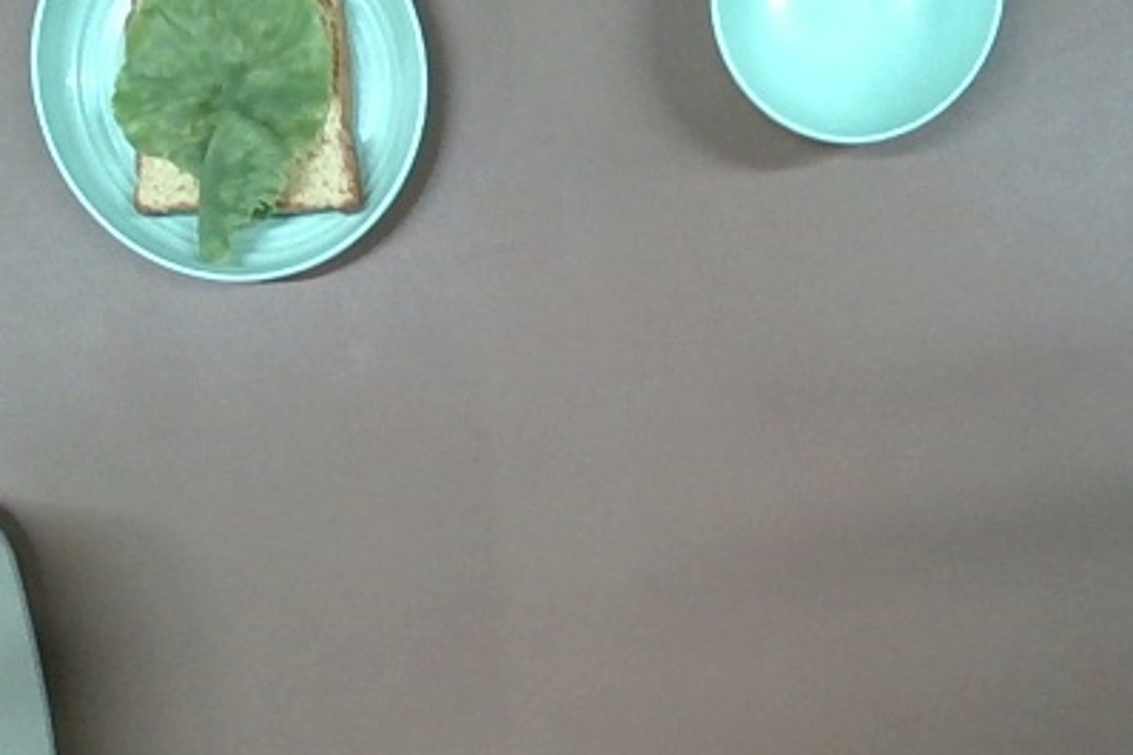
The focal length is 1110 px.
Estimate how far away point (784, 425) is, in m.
0.60
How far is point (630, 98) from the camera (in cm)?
56.9
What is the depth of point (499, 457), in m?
0.61
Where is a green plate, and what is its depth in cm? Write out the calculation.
Position in the image: (78, 38)
Opposite edges: (32, 72), (428, 72)
Size in pixels = 428 − 32 = 396 px
True size ≈ 20.0 cm
Depth = focal length × true size ÷ size in pixels = 1110 × 20.0 ÷ 396 = 56.1 cm
